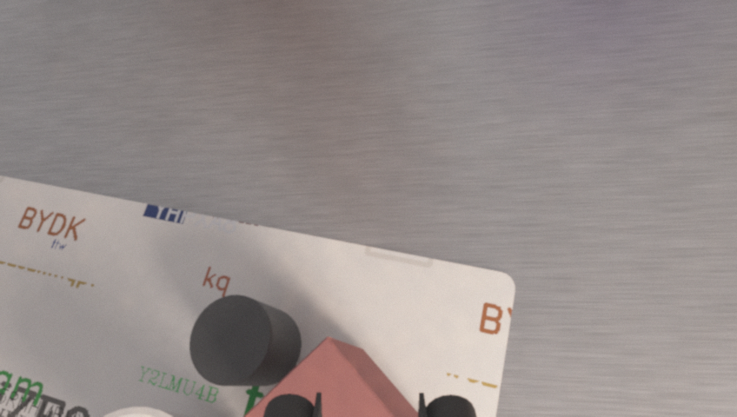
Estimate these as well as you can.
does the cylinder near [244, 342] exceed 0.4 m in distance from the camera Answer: No.
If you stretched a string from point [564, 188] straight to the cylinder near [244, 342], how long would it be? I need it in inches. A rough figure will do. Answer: 8 in.
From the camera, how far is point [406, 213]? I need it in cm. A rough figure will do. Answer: 32 cm.
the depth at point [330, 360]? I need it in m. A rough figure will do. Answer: 0.21 m.
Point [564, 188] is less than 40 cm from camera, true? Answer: Yes.
